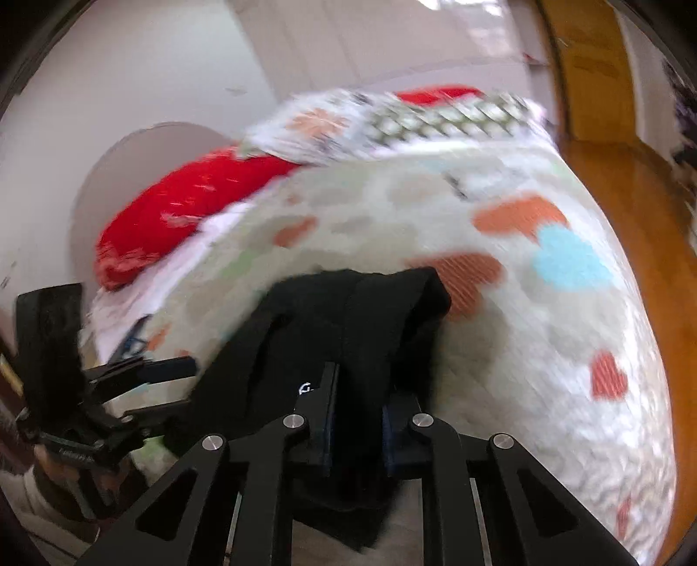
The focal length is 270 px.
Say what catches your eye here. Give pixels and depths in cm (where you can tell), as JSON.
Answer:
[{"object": "orange-brown floor", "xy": [632, 196]}, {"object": "red pillow", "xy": [183, 227], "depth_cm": 71.9}]

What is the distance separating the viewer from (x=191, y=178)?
679mm

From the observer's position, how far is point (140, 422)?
3.95 inches

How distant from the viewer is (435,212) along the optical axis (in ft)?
1.016

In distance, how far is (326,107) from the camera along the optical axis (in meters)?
0.670

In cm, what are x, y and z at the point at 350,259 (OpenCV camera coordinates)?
(-0.6, -4.7, 31.1)

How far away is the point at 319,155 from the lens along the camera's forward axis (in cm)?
64.5

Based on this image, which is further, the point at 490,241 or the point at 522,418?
the point at 490,241

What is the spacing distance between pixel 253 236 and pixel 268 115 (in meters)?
2.134

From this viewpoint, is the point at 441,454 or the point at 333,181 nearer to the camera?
the point at 441,454

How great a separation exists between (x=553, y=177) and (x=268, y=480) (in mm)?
450

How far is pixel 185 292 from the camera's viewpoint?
0.449 m

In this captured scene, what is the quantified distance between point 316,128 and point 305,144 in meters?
0.068

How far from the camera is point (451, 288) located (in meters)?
0.222

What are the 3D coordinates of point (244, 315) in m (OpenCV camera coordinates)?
(-0.140, 0.020, 0.316)

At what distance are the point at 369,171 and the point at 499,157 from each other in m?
0.260

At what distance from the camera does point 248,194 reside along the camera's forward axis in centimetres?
74.9

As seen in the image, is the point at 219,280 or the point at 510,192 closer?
the point at 510,192
